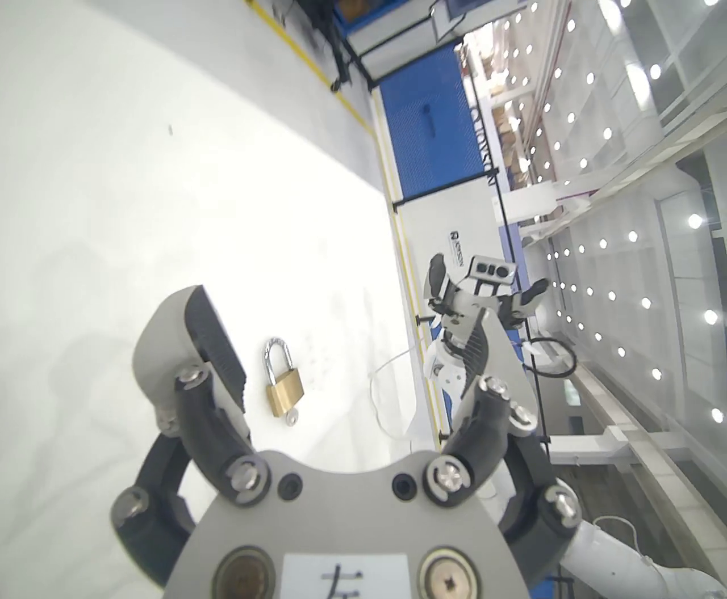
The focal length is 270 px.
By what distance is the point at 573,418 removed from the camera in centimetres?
491.1

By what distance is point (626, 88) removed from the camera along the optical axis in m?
3.186

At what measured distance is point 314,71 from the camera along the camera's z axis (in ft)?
6.620

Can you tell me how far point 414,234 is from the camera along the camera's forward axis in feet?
10.296

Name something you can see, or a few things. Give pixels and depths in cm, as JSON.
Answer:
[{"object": "padlock", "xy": [282, 379], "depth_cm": 28.1}, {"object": "small silver key", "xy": [291, 418], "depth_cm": 29.8}]

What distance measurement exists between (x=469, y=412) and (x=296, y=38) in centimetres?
264.8

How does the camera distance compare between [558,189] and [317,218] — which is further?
[558,189]

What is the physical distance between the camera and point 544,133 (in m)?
5.056

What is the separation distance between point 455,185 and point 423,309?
1.405m

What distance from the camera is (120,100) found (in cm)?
18.3

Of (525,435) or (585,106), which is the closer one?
(525,435)

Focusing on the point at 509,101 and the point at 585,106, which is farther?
the point at 509,101

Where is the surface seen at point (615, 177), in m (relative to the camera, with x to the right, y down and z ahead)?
(3.919, -1.825, 3.768)

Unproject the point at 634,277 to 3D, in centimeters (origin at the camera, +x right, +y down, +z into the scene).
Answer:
(466.4, -36.7, 420.1)

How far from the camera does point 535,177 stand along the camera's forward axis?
5.230 metres

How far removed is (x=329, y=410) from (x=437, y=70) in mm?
3820

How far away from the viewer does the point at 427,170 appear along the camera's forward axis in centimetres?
303.0

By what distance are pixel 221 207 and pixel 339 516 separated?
0.269 m
